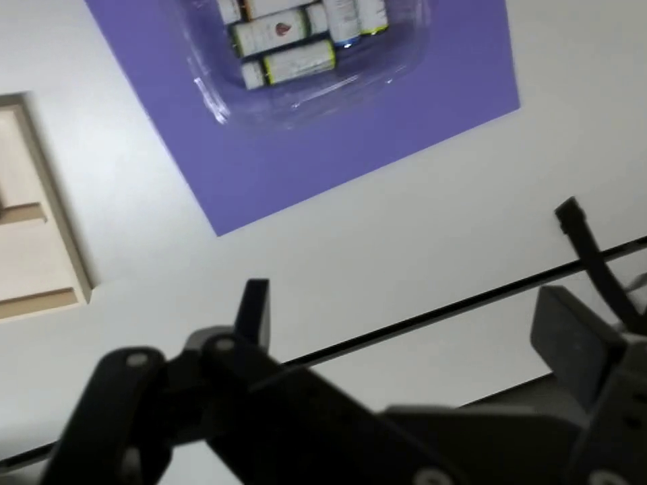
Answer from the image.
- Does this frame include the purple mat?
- Yes.
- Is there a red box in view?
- No.
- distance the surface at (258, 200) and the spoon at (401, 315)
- Spoon not visible.
